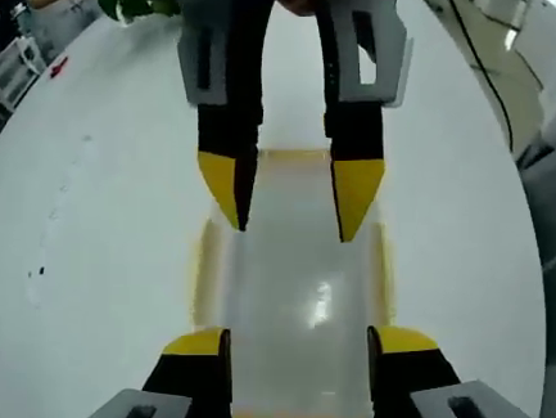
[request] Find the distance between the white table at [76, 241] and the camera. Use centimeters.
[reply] 26.3 centimeters.
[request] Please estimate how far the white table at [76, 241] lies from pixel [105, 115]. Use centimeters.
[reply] 21.7 centimeters.
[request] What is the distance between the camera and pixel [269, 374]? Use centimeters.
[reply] 18.8 centimeters.
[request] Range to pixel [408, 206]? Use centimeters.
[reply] 23.8 centimeters.
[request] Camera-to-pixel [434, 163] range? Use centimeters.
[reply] 25.5 centimeters.
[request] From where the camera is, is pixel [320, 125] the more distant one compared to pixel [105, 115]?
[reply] No.
